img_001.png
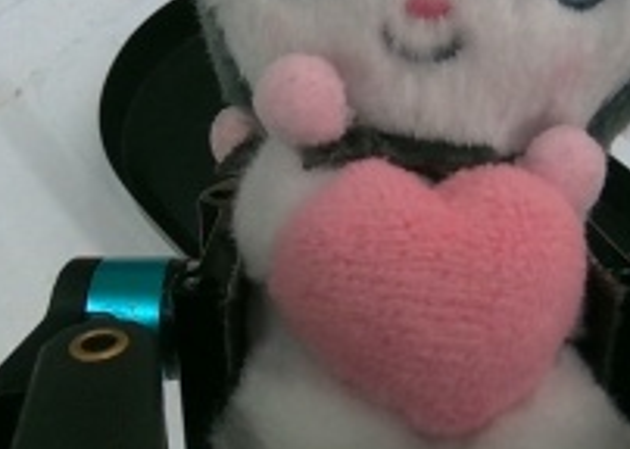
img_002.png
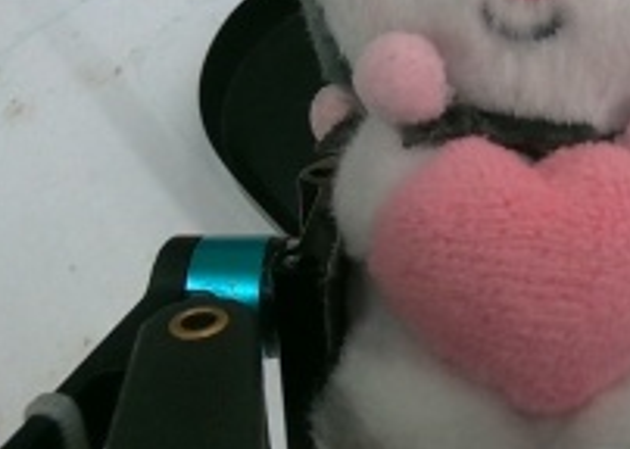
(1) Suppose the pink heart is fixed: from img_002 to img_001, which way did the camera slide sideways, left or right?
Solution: right
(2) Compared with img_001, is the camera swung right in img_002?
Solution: no
